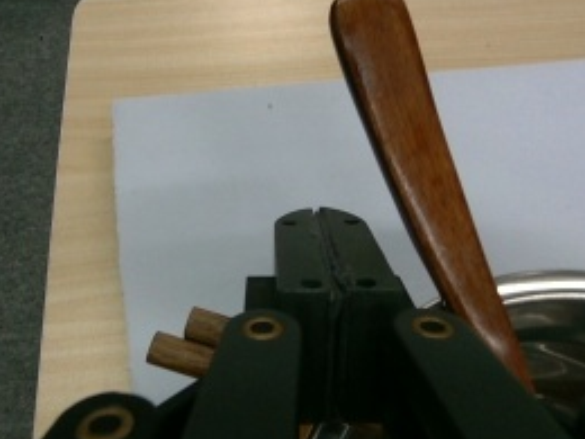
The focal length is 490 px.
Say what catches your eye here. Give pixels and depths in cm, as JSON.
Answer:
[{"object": "brown wooden spoon", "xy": [412, 156], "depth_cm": 10.2}]

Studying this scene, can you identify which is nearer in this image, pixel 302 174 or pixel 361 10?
pixel 361 10

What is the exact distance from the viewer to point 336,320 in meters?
0.080

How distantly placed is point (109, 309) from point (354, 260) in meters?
0.122

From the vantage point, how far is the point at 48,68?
3.345ft

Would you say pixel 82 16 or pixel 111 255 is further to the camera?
pixel 82 16

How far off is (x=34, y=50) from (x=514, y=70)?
3.634ft

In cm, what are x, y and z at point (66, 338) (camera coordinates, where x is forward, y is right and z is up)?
(17.4, -8.2, -4.3)

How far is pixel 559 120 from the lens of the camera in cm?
19.4

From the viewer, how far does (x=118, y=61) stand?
0.228 meters

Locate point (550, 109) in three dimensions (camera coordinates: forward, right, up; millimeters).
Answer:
(196, 102, 44)

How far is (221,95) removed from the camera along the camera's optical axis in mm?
195

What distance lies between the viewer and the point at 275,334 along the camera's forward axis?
0.231 ft

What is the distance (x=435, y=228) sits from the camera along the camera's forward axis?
0.339 feet

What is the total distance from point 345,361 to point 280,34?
0.195 metres

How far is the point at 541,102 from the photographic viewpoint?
0.198 metres

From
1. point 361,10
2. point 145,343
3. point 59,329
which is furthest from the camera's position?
point 59,329

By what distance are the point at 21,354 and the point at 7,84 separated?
22.63 inches
